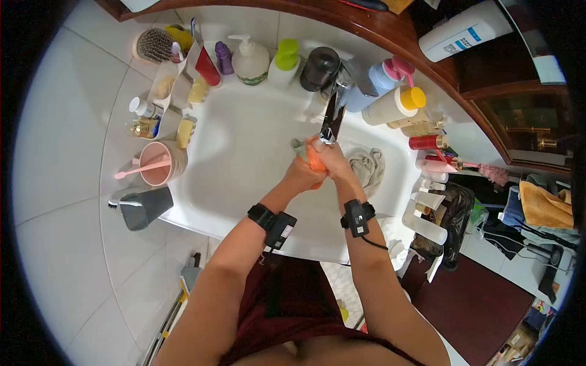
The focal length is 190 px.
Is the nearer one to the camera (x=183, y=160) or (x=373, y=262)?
(x=373, y=262)

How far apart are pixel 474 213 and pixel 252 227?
3.124 feet

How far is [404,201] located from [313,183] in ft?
1.014

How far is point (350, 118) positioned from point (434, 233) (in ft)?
1.275

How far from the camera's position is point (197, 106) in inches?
15.15

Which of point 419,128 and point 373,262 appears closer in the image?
point 373,262

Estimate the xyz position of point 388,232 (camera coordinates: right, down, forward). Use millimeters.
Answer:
(273, 137, 522)

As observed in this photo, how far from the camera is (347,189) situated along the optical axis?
0.395 metres

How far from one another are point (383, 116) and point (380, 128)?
0.111m

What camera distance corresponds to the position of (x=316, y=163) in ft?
1.372

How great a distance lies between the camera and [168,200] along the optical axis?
1.284 feet

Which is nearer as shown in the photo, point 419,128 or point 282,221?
point 282,221

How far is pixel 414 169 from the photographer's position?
49.9 centimetres

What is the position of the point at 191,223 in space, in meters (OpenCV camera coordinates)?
(-0.301, 0.098, 0.456)

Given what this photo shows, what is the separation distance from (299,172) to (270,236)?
0.495 ft

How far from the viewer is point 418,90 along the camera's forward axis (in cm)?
26.9

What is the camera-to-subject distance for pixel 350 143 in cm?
59.3

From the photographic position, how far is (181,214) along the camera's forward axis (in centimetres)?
43.6

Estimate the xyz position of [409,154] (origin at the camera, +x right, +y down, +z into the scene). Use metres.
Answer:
(0.333, -0.102, 0.496)

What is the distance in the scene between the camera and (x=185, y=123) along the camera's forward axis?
35.9cm

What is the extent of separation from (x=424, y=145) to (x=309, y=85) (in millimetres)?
345
